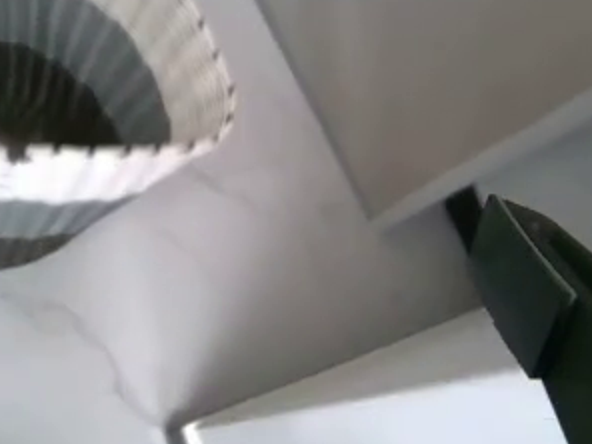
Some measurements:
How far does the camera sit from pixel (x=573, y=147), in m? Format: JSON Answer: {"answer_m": 1.142}
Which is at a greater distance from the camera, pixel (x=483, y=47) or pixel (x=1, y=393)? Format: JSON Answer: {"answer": "pixel (x=483, y=47)"}
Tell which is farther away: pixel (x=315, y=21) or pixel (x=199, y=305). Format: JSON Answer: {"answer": "pixel (x=315, y=21)"}
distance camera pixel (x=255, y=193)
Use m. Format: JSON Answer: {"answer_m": 1.258}
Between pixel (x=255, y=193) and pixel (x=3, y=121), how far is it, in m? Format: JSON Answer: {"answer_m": 0.483}
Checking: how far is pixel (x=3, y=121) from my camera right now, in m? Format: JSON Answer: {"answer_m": 1.034}
